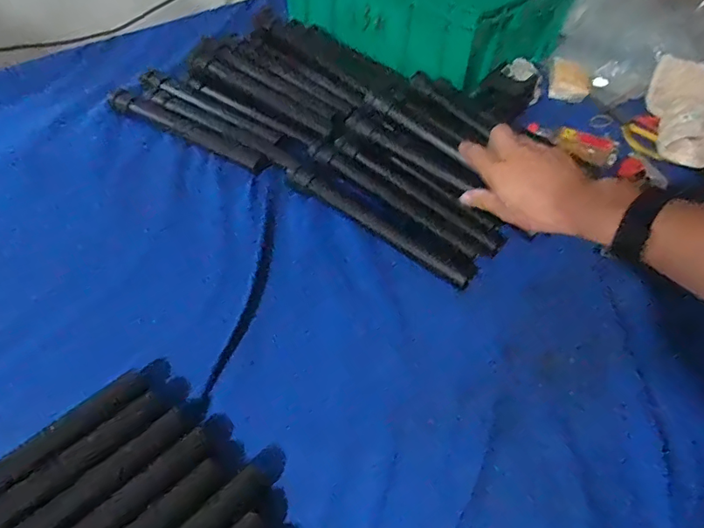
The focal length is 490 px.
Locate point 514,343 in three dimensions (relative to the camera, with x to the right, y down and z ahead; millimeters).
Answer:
(156, 77, 469)

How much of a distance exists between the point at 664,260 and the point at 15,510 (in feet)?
1.744

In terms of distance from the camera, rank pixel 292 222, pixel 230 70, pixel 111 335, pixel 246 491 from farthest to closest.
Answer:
pixel 230 70 → pixel 292 222 → pixel 111 335 → pixel 246 491

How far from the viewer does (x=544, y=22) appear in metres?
0.782

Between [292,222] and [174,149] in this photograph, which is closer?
[292,222]

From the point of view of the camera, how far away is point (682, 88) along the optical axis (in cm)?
76.9

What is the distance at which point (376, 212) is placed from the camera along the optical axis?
0.561 m

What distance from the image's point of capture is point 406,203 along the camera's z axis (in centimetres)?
57.3

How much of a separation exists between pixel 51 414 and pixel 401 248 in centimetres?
35.6

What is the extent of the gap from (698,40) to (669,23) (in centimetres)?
6.8

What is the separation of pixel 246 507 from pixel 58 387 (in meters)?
0.211

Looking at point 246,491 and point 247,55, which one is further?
point 247,55

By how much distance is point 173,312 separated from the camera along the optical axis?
0.480 m

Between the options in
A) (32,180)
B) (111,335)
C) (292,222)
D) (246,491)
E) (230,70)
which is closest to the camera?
(246,491)

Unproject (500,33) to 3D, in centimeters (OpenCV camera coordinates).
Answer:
(21.9, -33.9, 71.4)

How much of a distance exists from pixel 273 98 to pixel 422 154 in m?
0.240

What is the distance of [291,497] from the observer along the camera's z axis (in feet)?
1.224

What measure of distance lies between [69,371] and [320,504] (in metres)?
0.256

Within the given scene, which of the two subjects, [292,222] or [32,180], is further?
[32,180]

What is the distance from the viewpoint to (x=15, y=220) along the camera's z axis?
1.890 ft

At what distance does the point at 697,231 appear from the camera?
36.8cm

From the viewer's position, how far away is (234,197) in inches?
23.28

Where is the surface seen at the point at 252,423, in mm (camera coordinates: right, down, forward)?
(-83, 134, 414)
